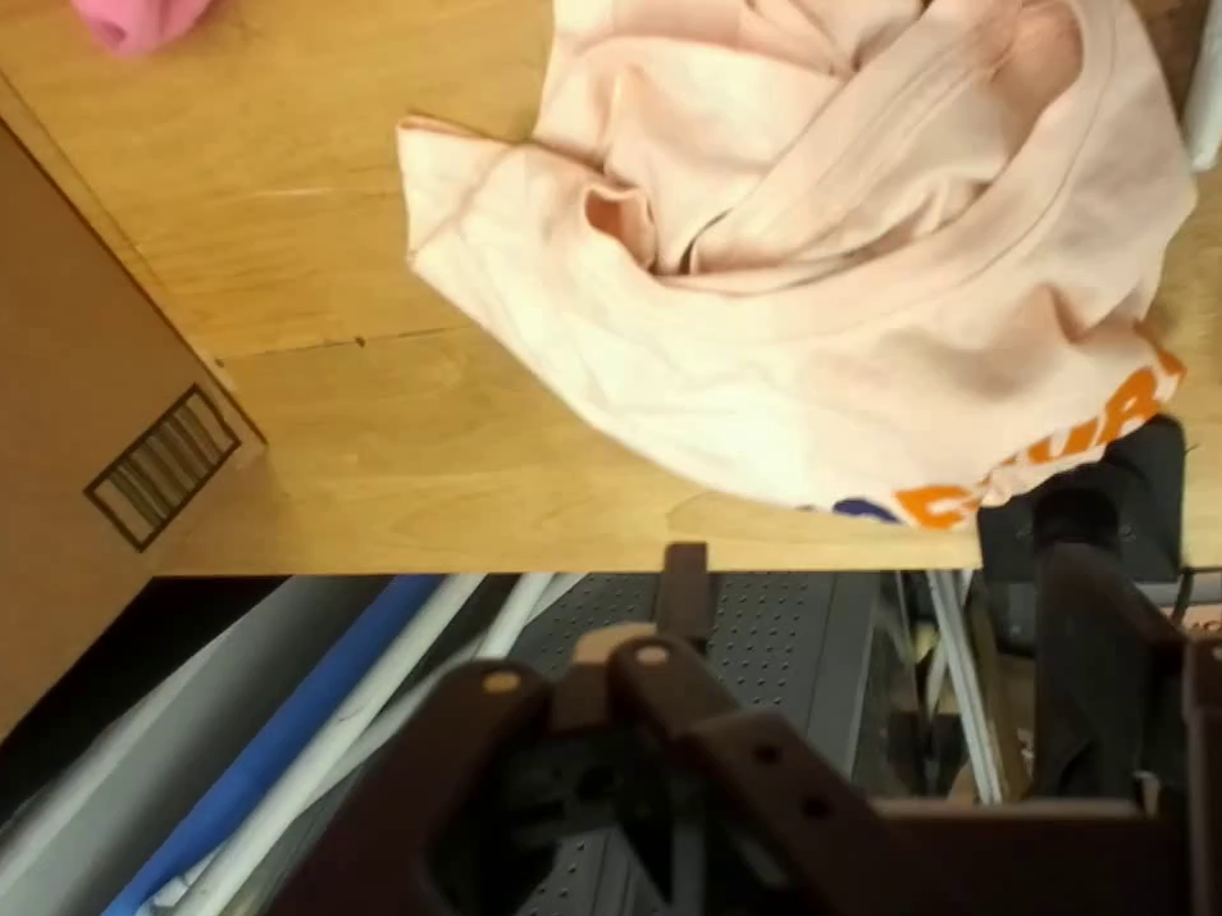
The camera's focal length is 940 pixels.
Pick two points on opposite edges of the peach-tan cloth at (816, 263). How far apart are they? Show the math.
Actual span ~ 26.1 cm
Endpoints: (411, 263), (1159, 263)
Span in pixels = 1159 - 411 = 748 px
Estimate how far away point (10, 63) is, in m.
0.373
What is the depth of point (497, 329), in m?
0.350
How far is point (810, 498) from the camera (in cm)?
34.1
